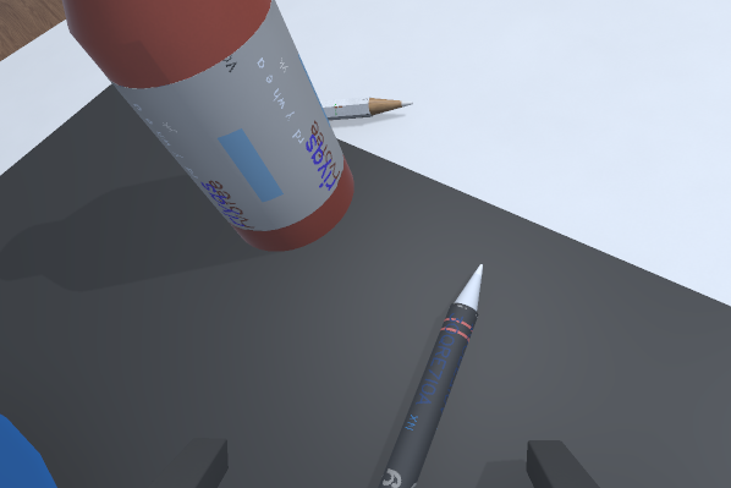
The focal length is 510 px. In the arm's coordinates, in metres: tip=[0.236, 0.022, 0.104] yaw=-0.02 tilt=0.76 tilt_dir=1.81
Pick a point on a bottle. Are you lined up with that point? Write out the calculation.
Bottle: at (218, 93)
Spot straight below the gripper: (389, 465)
Error right in the image ≈ -0.035 m
Error up in the image ≈ 0.091 m
Image right, in the arm's axes = (cos(yaw), sin(yaw)) = (cos(-0.02), sin(-0.02)) = (1.000, -0.020)
Image up, in the arm's axes = (-sin(yaw), cos(yaw)) = (0.020, 1.000)
Move = error right · image right + error up · image up = -0.035 · (1.000, -0.020) + 0.091 · (0.020, 1.000) = (-0.033, 0.092) m
New position = tip + move = (0.236, 0.022) + (-0.033, 0.092) = (0.203, 0.114) m
Length of the move = √((-0.033)² + 0.092²) = 0.098 m
Lined up (within 0.02 m)? 0.098 ≥ 0.02, so no
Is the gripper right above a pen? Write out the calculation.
Pen: at (419, 427)
Spot straight below the gripper: (389, 465)
Error right in the image ≈ 0.010 m
Error up in the image ≈ 0.010 m
Image right, in the arm's axes = (cos(yaw), sin(yaw)) = (cos(-0.02), sin(-0.02)) = (1.000, -0.020)
Image up, in the arm's axes = (-sin(yaw), cos(yaw)) = (0.020, 1.000)
Move = error right · image right + error up · image up = 0.010 · (1.000, -0.020) + 0.010 · (0.020, 1.000) = (0.010, 0.010) m
New position = tip + move = (0.236, 0.022) + (0.010, 0.010) = (0.246, 0.032) m
Length of the move = √(0.010² + 0.010²) = 0.014 m
Lined up (within 0.02 m)? 0.014 < 0.02, so yes
